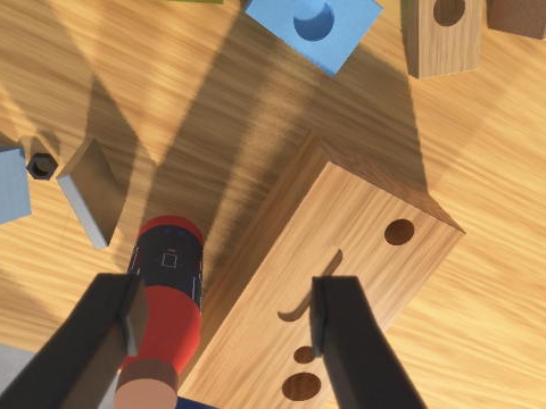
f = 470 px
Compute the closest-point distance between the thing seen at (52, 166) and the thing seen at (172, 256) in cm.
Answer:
about 7.0 centimetres
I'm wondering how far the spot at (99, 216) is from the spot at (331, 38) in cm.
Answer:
about 17.6 centimetres
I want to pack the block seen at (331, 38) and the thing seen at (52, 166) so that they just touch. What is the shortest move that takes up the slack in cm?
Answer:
about 15.9 centimetres
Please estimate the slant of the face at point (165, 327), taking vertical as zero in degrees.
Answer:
about 23°
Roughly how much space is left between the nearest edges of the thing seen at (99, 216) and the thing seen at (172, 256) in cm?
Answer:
about 2.3 centimetres
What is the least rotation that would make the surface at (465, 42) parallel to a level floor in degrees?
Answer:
about 0°
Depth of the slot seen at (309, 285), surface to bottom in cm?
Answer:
about 0.4 centimetres
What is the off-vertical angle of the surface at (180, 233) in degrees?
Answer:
about 0°
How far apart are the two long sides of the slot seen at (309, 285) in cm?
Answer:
about 1.8 centimetres
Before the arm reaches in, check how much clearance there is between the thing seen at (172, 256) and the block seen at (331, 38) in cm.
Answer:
about 14.5 centimetres
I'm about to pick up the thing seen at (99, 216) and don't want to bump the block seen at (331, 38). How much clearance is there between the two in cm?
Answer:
about 12.8 centimetres
